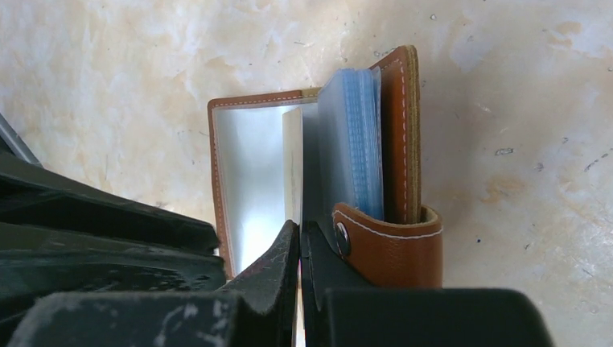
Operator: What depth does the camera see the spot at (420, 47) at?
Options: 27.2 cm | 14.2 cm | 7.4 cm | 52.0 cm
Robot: 14.2 cm
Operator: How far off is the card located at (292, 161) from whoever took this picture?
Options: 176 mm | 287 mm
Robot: 176 mm
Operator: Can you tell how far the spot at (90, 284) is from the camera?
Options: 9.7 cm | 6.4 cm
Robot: 9.7 cm
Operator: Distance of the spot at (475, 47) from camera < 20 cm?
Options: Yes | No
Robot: Yes
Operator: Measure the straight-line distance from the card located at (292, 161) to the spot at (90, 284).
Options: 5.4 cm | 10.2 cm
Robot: 10.2 cm
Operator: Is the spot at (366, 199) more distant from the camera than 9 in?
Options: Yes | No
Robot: No
